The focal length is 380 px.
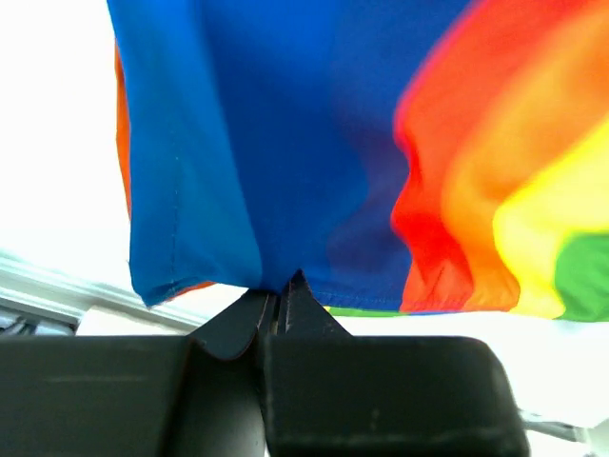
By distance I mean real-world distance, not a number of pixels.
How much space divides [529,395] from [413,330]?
275 mm

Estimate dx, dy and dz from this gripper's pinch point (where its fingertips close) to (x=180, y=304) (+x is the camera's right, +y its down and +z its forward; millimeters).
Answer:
(-98, 47, 179)

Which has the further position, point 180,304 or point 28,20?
point 180,304

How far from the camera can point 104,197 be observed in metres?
0.26

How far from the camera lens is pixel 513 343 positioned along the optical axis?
44.5 centimetres

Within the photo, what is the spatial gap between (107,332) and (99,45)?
230mm

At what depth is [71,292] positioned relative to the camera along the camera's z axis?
0.30 metres

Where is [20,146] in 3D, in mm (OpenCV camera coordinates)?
(-177, -55, 236)

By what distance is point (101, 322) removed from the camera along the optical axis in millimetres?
317

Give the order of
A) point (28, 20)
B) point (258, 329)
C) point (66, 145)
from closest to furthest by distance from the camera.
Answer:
point (258, 329) → point (28, 20) → point (66, 145)

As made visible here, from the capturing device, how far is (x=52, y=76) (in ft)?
0.72

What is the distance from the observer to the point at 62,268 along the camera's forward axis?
28.9 centimetres

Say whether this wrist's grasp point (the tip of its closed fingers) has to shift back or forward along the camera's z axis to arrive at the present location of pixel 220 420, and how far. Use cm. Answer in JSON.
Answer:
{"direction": "back", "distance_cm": 9.7}

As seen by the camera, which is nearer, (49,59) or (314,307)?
(314,307)

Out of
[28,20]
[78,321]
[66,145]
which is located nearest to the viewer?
[28,20]

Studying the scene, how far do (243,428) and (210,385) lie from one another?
0.02 meters

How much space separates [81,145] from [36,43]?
6.0 cm

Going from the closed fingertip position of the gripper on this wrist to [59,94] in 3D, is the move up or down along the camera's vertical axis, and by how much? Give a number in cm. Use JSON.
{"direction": "up", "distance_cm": 10.0}

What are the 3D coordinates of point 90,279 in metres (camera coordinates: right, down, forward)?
(-0.166, 0.038, 0.298)

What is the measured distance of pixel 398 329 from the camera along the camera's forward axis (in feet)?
1.28

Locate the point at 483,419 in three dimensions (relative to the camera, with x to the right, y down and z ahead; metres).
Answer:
(0.015, 0.015, 0.030)

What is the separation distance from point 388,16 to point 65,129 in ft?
0.67

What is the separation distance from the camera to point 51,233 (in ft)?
0.89

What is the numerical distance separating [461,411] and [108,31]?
255 mm

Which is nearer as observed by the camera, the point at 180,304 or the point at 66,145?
the point at 66,145

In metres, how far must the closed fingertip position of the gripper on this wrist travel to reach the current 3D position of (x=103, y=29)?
0.18

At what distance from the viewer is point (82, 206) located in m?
0.27
